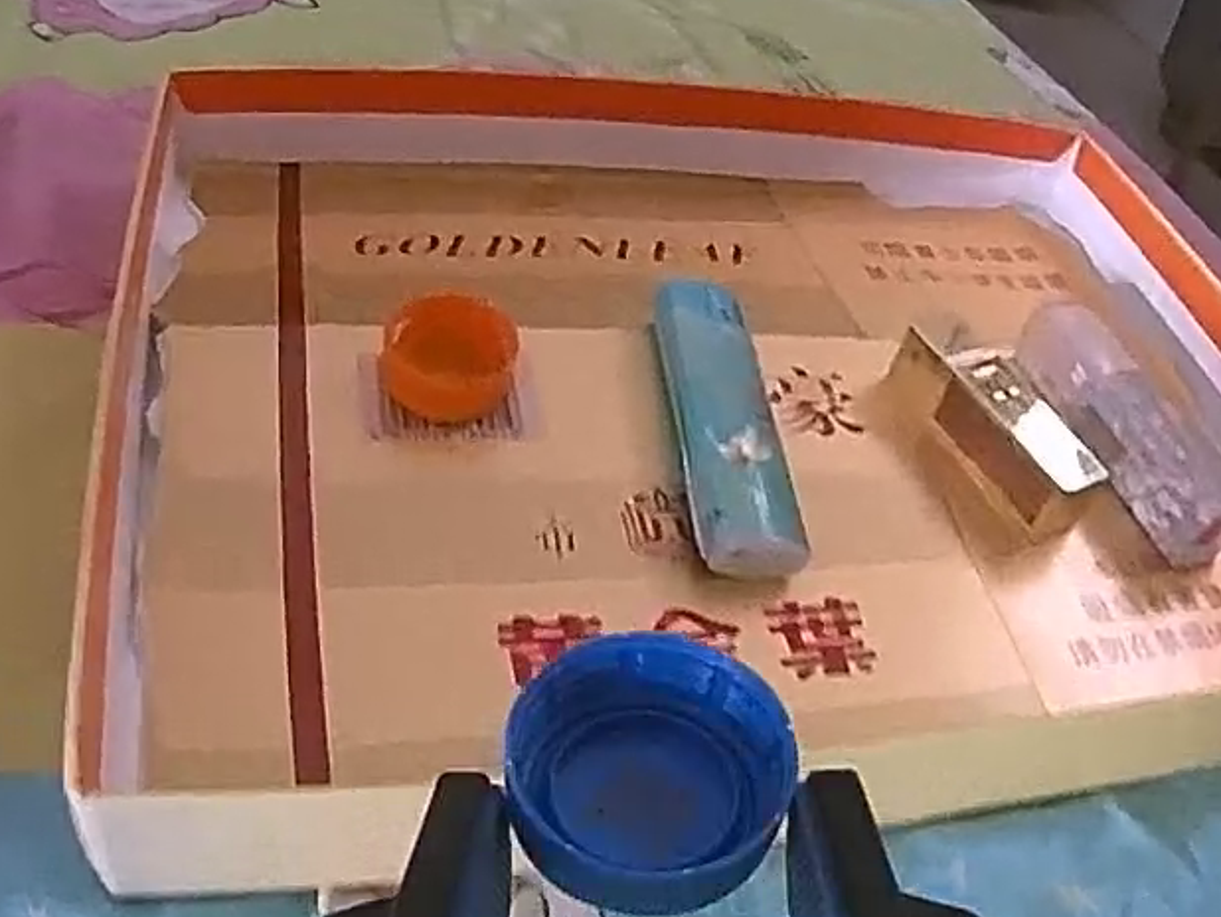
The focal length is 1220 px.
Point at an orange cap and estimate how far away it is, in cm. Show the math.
Position in the image: (445, 354)
Edge pixels: (381, 341), (512, 374)
Span in pixels = sqrt((512 - 381)**2 + (374 - 341)**2) = 135 px
Physical span ~ 3.0 cm
Distance from the camera = focal length * physical span / span in pixels = 1220 * 3.0 / 135 = 27.1 cm
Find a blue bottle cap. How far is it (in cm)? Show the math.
Position in the image: (647, 773)
Edge pixels: (502, 773), (799, 773)
Span in pixels = 799 - 502 = 297 px
Physical span ~ 3.0 cm
Distance from the camera = focal length * physical span / span in pixels = 1220 * 3.0 / 297 = 12.3 cm
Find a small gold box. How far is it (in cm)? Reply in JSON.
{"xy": [998, 429], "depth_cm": 28.3}
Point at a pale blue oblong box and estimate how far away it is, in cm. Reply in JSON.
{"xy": [730, 429], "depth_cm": 26.5}
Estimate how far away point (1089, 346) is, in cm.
31.0
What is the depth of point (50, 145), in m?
0.326
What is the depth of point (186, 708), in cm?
20.5
